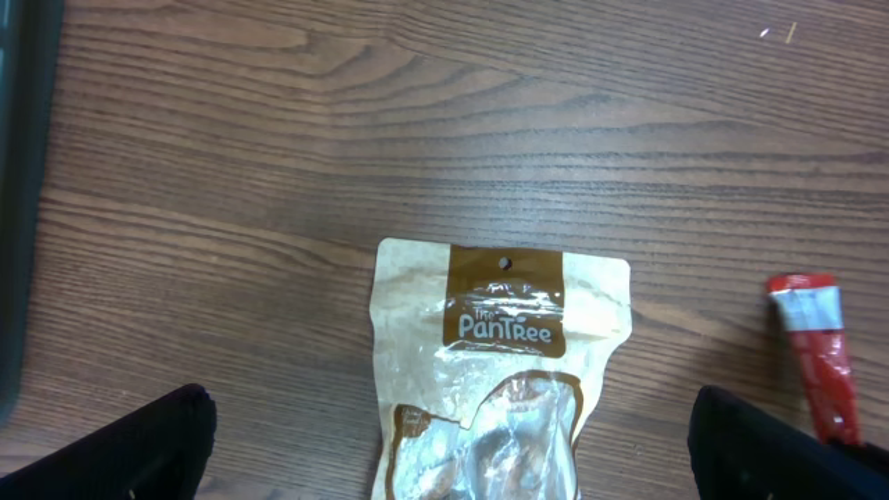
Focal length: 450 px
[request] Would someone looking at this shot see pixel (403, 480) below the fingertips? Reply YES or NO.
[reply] YES
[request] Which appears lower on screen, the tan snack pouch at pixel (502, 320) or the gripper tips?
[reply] The gripper tips
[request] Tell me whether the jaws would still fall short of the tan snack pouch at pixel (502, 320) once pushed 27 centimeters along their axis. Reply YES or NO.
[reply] NO
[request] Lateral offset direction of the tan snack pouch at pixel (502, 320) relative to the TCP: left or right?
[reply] Right!
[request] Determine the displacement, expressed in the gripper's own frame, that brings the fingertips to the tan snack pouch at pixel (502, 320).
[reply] Right 3.2 centimeters, down 7.8 centimeters, forward 14.6 centimeters
